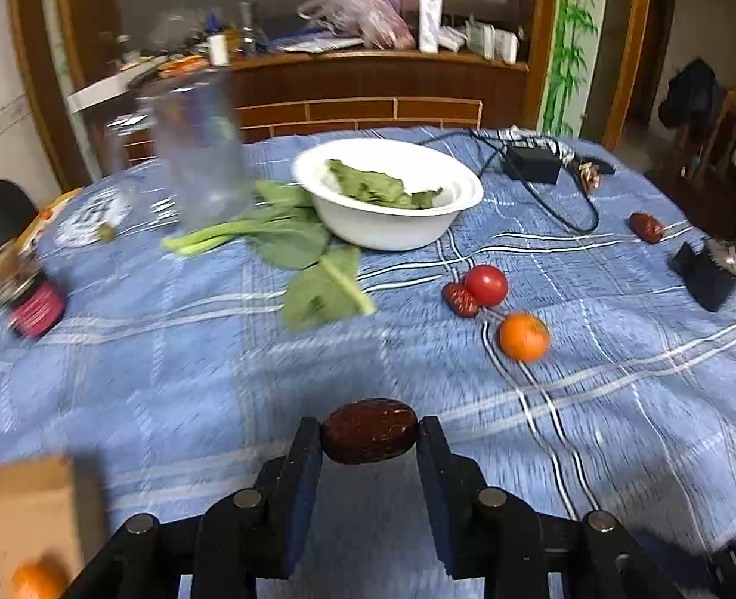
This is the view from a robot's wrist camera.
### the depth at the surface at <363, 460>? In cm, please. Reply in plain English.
The depth of the surface at <363, 460> is 10.9 cm.

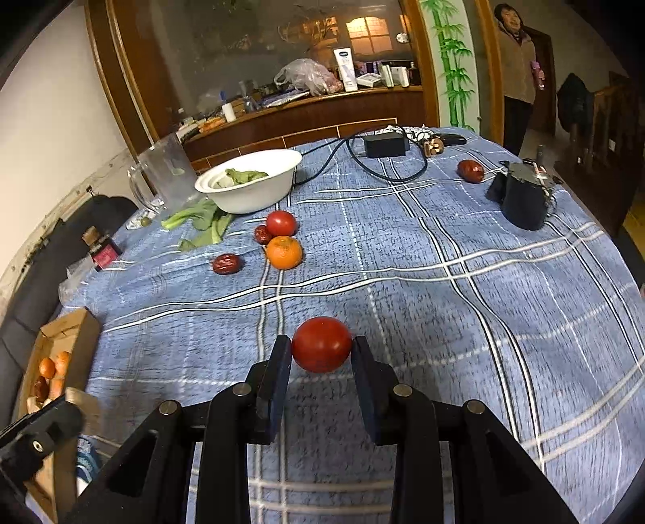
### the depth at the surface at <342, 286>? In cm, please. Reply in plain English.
The depth of the surface at <342, 286> is 19.4 cm.

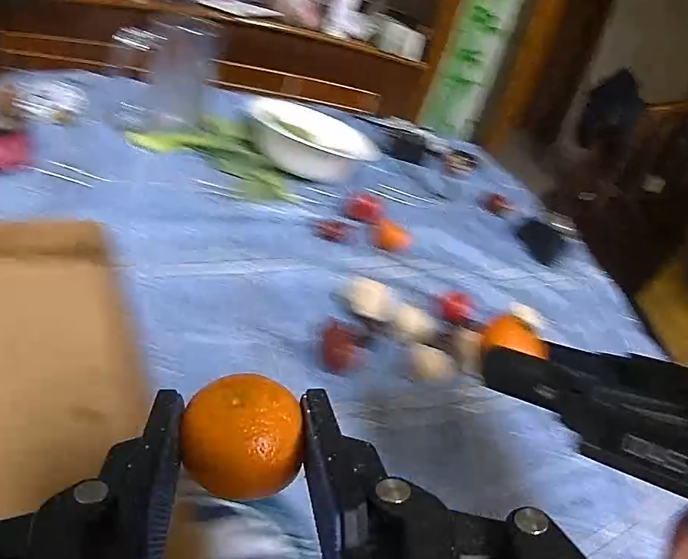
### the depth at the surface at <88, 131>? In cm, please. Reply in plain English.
The depth of the surface at <88, 131> is 46.2 cm.

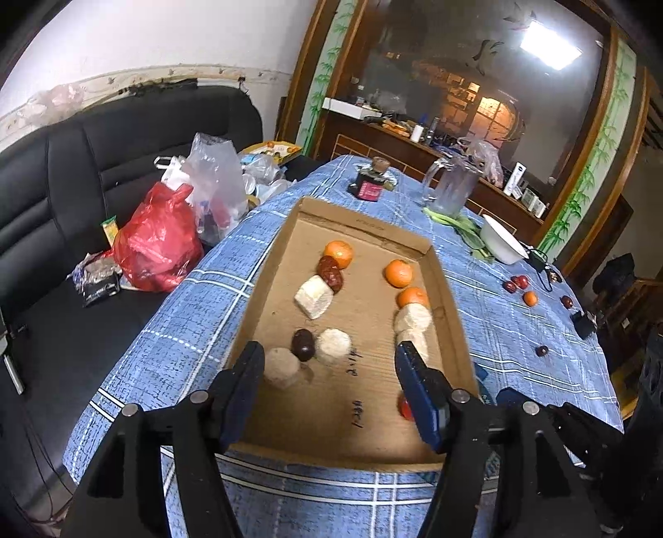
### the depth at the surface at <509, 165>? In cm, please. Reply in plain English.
The depth of the surface at <509, 165> is 92.2 cm.

